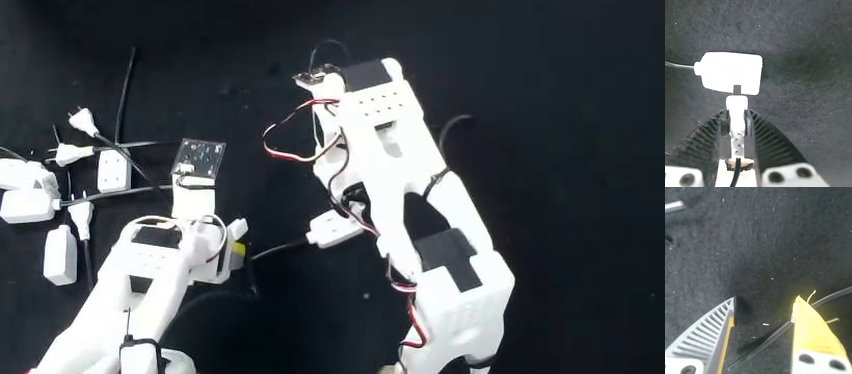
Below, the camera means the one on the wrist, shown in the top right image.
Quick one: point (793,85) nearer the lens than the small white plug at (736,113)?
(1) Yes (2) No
(2)
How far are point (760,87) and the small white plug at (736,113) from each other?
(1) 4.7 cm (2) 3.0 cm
(1)
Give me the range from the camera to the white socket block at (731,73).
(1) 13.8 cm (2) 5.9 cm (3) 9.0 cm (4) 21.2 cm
(1)
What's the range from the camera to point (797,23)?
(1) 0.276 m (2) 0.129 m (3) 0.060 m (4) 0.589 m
(2)
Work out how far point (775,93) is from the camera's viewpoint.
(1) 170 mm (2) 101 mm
(1)
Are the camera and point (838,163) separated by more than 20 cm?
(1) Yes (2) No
(1)
